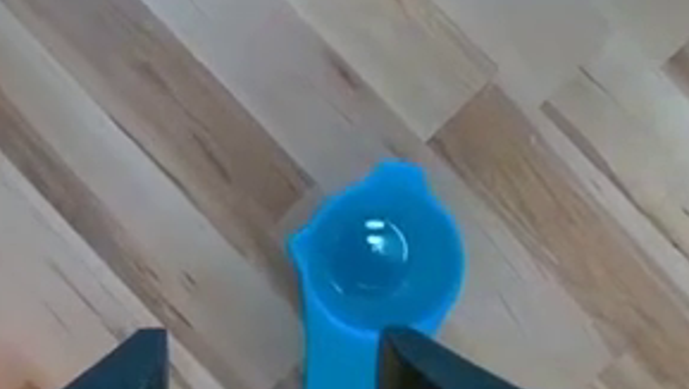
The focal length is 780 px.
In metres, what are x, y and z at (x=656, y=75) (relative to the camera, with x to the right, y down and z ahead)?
(0.127, -0.049, 0.349)

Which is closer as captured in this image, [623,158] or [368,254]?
[368,254]

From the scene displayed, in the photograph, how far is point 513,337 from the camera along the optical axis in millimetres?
336

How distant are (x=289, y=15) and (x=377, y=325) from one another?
135 millimetres

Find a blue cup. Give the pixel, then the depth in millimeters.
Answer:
[375,261], 316 millimeters

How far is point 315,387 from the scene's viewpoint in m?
0.303

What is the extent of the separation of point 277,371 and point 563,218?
135 millimetres

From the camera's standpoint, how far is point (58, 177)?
0.317 meters

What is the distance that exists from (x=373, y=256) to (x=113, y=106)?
0.414 feet

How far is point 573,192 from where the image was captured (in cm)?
34.2

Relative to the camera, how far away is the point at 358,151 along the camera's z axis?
0.332m

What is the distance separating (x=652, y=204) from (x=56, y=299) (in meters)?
0.253

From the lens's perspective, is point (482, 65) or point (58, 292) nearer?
point (58, 292)

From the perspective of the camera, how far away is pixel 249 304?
1.061 feet

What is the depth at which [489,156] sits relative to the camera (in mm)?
339

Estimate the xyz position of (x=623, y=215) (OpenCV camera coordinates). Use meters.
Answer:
(0.113, 0.010, 0.344)

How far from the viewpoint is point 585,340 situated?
339mm
